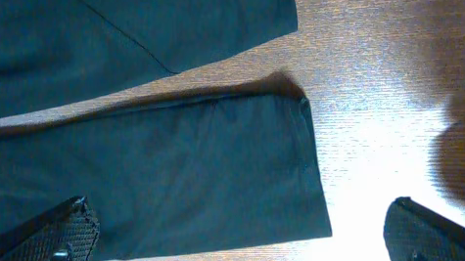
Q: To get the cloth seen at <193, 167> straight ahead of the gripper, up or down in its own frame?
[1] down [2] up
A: [1]
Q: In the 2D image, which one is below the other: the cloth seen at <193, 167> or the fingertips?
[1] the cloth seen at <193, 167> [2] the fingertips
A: [2]
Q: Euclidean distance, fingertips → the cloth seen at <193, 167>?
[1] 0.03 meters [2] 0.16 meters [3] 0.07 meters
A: [2]
